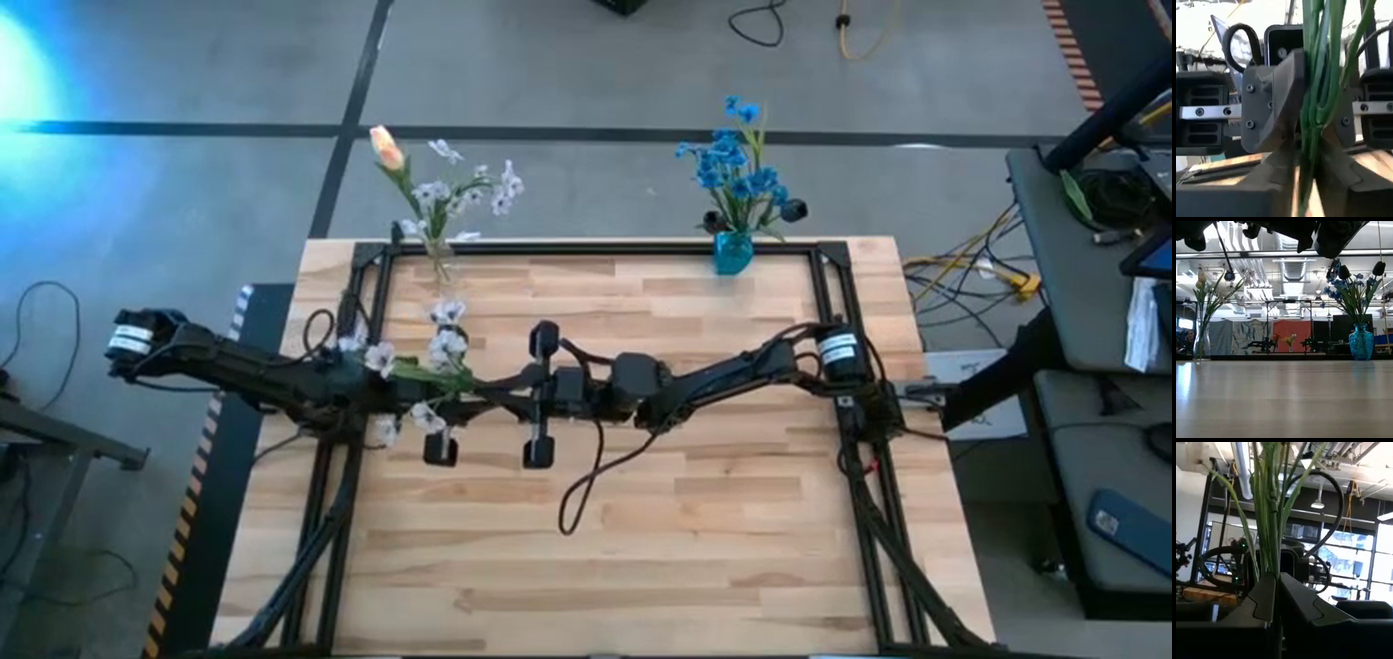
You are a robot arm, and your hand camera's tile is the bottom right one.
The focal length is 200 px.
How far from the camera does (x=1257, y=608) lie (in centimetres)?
6.6

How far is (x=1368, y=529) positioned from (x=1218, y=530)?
11.308ft

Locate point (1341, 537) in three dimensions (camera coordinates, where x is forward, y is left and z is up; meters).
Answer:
(4.817, -1.324, 0.322)

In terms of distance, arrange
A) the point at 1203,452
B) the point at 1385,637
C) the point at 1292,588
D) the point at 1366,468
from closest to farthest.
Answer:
1. the point at 1385,637
2. the point at 1292,588
3. the point at 1203,452
4. the point at 1366,468

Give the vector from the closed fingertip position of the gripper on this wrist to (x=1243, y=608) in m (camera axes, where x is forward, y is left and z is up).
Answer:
(-0.045, 0.011, -0.002)

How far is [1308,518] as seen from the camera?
4.71 m

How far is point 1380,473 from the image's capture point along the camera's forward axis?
13.040 feet

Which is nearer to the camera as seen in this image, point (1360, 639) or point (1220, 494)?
point (1360, 639)

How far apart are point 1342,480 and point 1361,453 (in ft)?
3.47

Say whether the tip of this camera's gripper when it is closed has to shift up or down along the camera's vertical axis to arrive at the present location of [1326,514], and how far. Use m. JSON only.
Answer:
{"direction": "up", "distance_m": 0.849}

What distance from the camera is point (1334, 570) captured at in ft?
15.37

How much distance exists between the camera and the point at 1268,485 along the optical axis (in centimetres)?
11.3

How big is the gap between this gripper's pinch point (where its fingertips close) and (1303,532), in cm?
468.6

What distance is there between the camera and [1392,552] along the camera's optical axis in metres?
4.87

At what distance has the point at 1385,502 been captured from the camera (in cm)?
493.0

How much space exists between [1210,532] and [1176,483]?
57.56 inches

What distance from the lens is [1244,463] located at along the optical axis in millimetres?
3221

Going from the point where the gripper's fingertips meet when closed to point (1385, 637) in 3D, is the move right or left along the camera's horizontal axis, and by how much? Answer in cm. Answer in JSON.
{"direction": "right", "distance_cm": 2.1}

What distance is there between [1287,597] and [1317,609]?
1.7 cm

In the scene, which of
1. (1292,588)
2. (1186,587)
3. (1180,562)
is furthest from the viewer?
(1180,562)

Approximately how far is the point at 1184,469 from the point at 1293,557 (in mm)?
4736

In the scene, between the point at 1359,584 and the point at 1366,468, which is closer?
the point at 1366,468

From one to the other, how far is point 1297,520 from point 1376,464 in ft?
6.24

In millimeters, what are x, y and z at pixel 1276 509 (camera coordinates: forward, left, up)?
(114, 5, 24)

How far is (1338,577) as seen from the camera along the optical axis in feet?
15.37

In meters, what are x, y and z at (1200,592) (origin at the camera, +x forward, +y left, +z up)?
(1.376, 0.612, -0.312)

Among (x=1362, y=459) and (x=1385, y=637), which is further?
(x=1362, y=459)
